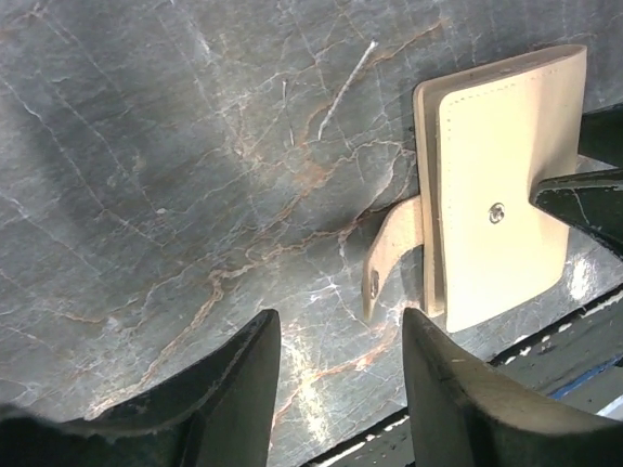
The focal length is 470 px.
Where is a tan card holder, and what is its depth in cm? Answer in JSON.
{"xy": [498, 111], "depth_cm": 16.3}
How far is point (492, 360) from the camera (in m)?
0.26
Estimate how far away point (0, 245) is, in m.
0.12
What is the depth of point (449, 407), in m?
0.08
